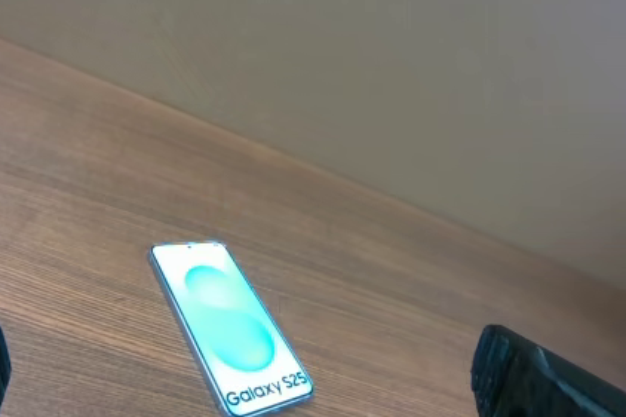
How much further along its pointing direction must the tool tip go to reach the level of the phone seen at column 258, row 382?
About 14.9 cm along the axis.

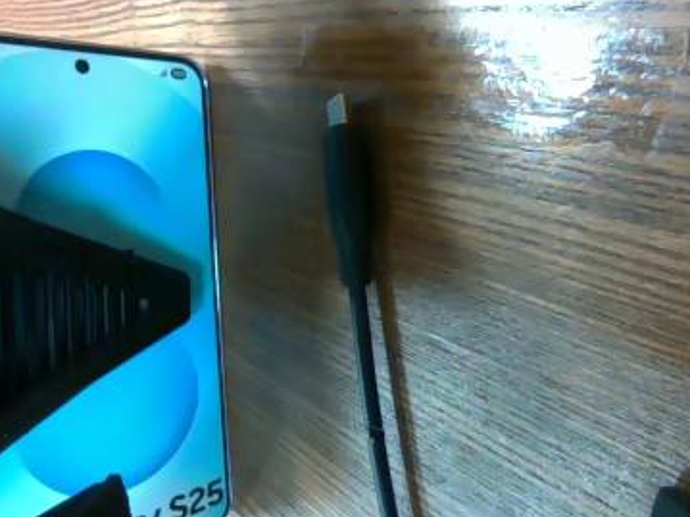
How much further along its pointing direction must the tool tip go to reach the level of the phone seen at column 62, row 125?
About 7.9 cm along the axis.

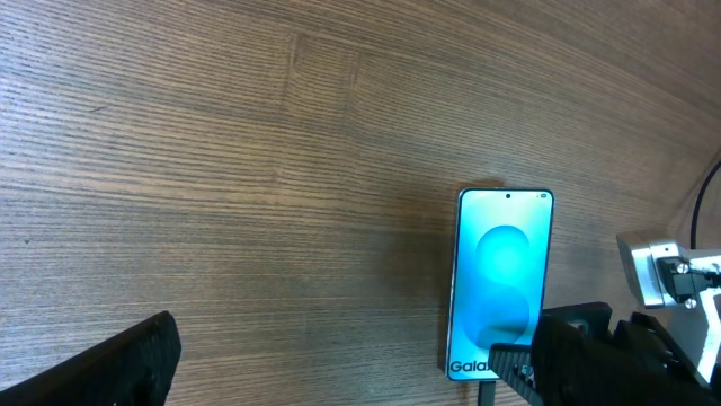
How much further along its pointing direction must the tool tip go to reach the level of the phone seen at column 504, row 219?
About 15.0 cm along the axis.

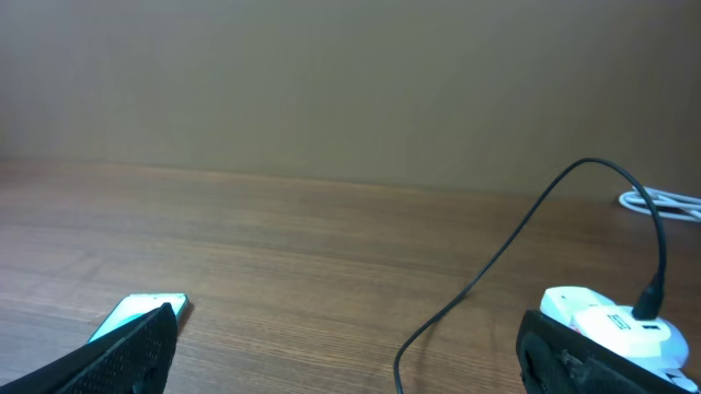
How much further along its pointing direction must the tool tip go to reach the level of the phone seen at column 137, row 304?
About 19.8 cm along the axis.

